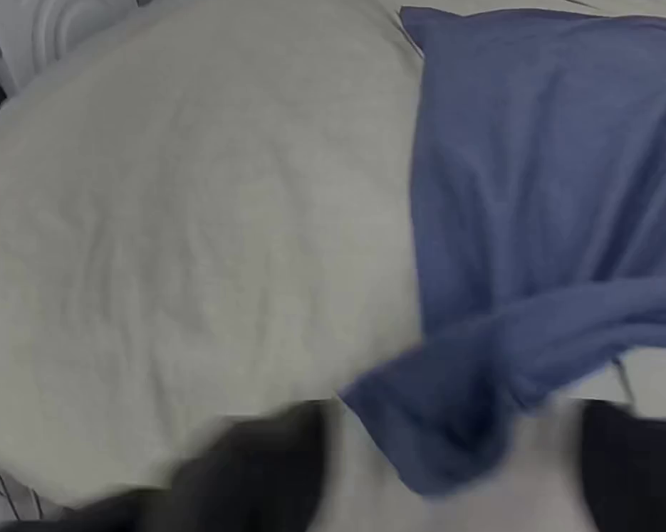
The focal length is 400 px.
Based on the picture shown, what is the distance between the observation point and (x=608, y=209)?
173mm

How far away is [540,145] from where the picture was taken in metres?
0.213

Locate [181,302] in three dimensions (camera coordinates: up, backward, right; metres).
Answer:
(-0.020, -0.210, -0.080)

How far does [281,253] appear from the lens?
215 mm

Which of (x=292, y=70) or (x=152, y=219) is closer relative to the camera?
(x=152, y=219)

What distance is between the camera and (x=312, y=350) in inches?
7.03

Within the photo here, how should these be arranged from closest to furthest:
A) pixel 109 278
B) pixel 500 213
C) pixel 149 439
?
pixel 149 439
pixel 500 213
pixel 109 278

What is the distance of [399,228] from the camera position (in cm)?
20.7

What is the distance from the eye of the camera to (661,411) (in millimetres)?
122

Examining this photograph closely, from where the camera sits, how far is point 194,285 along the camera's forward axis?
0.703 feet

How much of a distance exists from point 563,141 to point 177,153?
27.7cm

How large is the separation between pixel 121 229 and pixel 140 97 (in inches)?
8.66

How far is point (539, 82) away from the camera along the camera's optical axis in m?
0.255

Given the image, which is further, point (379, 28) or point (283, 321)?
point (379, 28)

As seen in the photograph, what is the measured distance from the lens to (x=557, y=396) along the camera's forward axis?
139 millimetres

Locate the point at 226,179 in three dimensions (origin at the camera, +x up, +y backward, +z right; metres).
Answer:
(0.055, -0.263, -0.072)

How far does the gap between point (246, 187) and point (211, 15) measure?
1.696 feet

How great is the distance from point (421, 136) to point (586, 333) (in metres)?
0.163

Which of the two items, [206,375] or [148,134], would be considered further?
[148,134]

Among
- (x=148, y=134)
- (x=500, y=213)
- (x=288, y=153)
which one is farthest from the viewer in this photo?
(x=148, y=134)

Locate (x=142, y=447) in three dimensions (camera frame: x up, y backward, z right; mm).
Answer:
(-83, -168, -92)

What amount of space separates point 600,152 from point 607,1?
0.427 metres

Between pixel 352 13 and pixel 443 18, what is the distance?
131mm
